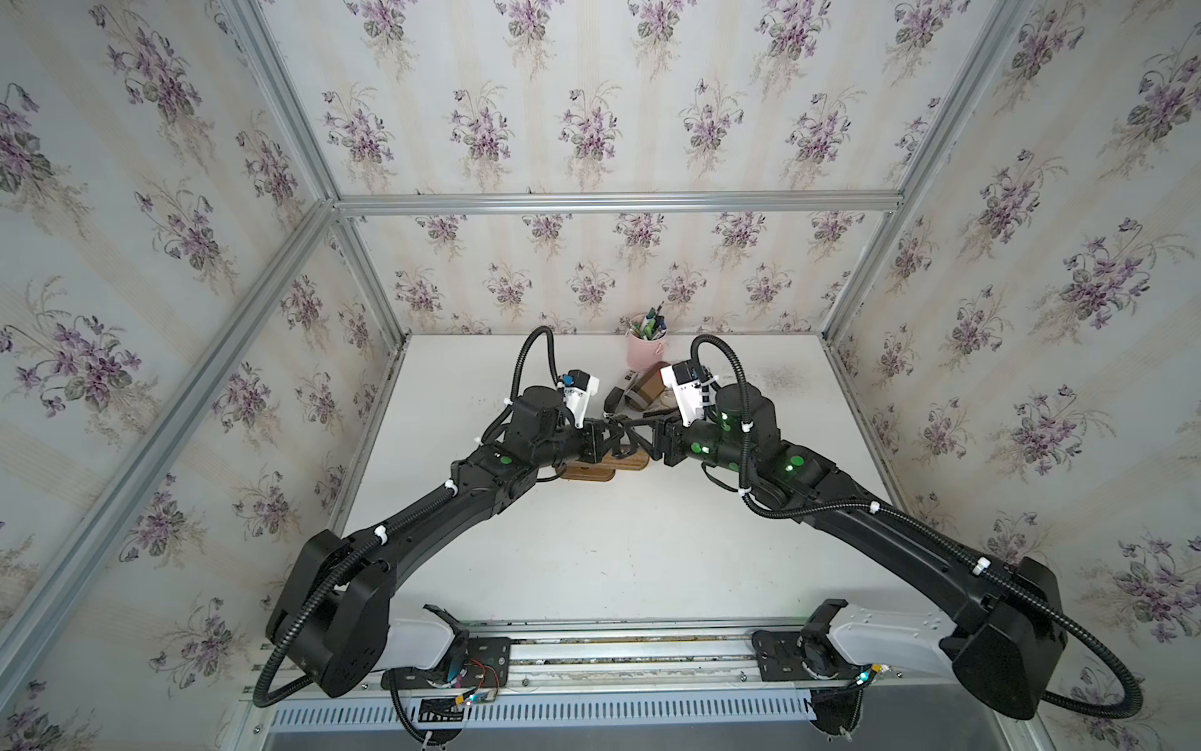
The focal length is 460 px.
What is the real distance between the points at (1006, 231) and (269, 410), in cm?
128.8
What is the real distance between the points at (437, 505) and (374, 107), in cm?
74.8
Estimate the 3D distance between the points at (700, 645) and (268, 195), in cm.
106.3
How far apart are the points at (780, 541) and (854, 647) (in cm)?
26.7
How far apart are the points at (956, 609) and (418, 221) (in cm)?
109.5
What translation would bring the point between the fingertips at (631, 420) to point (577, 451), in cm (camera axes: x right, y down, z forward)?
-8.5, 4.5, -2.6
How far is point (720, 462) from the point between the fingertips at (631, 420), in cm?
16.6
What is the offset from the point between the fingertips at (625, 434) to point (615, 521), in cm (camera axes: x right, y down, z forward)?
-1.3, 18.5, 11.3
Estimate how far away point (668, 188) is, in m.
0.975
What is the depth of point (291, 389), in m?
0.860
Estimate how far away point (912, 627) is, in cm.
53.3
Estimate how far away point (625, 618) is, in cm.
79.4
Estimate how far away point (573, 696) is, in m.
0.715
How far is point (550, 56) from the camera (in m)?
0.793
